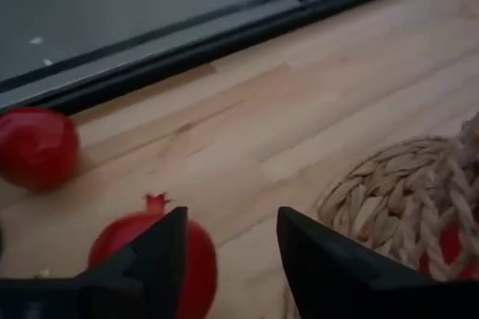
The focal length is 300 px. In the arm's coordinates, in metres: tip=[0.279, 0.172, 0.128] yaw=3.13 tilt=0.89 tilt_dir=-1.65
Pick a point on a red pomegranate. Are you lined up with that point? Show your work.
Red pomegranate: at (202, 266)
Spot straight below the gripper: (217, 269)
Offset right in the picture ~ -0.009 m
Offset up in the picture ~ 0.000 m
Picture right, in the arm's axes = (cos(yaw), sin(yaw)) = (cos(3.13), sin(3.13)) = (-1.000, 0.012)
Picture up, in the arm's axes = (-sin(yaw), cos(yaw)) = (-0.012, -1.000)
Move = offset right * picture right + offset up * picture up = -0.009 * (-1.000, 0.012) + 0.000 * (-0.012, -1.000) = (0.009, 0.000) m
Goal = tip + move = (0.279, 0.172) + (0.009, 0.000) = (0.288, 0.172) m
Length of the move = sqrt(0.009**2 + 0.000**2) = 0.009 m
Lined up (within 0.02 m)? 0.009 < 0.02, so yes
